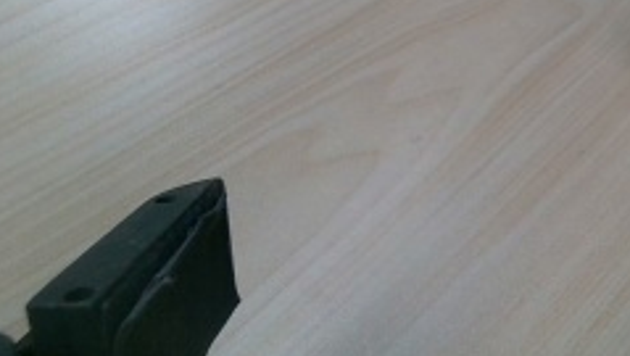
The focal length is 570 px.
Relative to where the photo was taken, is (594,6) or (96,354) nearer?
(96,354)

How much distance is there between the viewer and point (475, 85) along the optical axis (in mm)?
203

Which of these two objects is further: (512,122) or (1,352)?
(512,122)

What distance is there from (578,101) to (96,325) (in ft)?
0.602

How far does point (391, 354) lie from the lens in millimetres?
154

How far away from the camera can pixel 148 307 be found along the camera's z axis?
0.073 metres

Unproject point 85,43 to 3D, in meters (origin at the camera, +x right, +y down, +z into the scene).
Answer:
(-0.081, -0.048, 0.219)

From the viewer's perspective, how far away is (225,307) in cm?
9.7

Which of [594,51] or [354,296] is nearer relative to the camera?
[354,296]

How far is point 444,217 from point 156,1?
13.9 centimetres

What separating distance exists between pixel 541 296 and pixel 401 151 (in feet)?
0.211

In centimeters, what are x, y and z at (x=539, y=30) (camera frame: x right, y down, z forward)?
(9.0, -5.9, 21.7)

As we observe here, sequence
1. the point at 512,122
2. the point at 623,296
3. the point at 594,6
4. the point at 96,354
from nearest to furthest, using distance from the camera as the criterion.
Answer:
1. the point at 96,354
2. the point at 623,296
3. the point at 512,122
4. the point at 594,6

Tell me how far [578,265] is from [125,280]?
0.139m

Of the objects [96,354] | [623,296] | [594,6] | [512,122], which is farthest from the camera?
[594,6]

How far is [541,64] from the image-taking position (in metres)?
0.208

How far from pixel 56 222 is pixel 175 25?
0.085 meters

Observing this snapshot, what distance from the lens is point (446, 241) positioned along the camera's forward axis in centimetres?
17.1

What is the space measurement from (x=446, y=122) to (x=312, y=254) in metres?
0.067

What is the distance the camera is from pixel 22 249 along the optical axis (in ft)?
0.580

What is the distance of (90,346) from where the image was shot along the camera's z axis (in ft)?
0.219

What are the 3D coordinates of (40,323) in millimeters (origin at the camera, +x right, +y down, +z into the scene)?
(-29, 16, 67)

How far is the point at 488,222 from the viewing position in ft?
0.569
